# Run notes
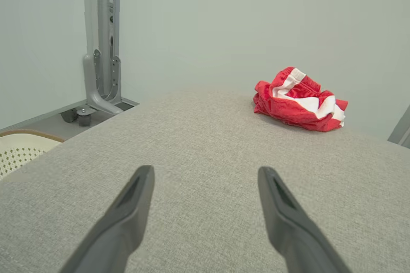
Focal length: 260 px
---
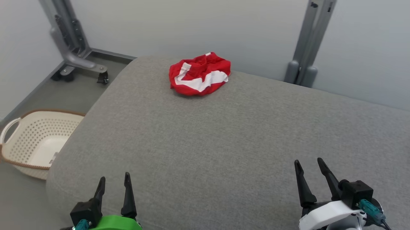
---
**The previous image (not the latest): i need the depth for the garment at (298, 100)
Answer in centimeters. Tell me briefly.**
The estimated depth of the garment at (298, 100) from the camera is 39.6 cm.

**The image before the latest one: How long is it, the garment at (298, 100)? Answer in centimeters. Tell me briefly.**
In real life, the garment at (298, 100) is about 16.3 cm long.

